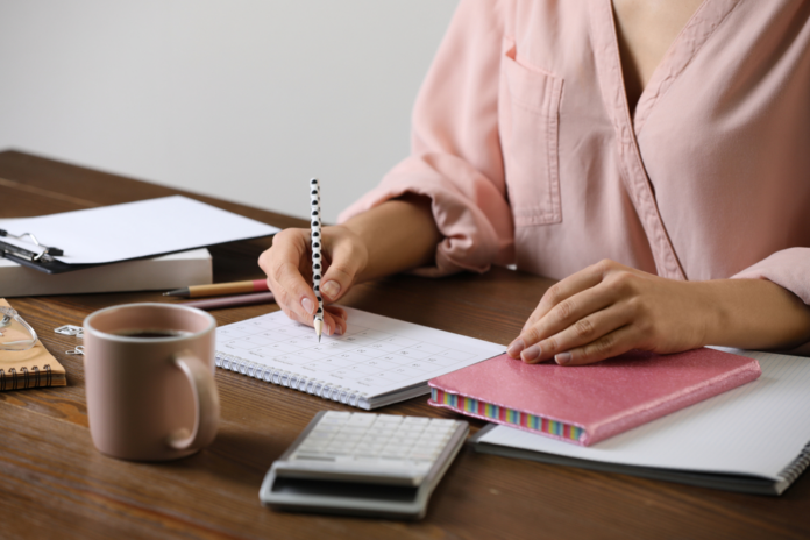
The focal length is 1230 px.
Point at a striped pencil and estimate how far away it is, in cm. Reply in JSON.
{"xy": [317, 251], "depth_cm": 96.1}
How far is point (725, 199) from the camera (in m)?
1.041
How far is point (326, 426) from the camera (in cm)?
75.2
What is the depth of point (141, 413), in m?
0.718
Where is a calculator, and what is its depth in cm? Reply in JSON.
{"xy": [363, 464], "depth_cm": 69.9}
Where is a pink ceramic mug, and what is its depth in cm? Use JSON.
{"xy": [150, 381], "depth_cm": 71.1}
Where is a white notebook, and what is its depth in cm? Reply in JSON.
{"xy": [347, 356], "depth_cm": 88.5}
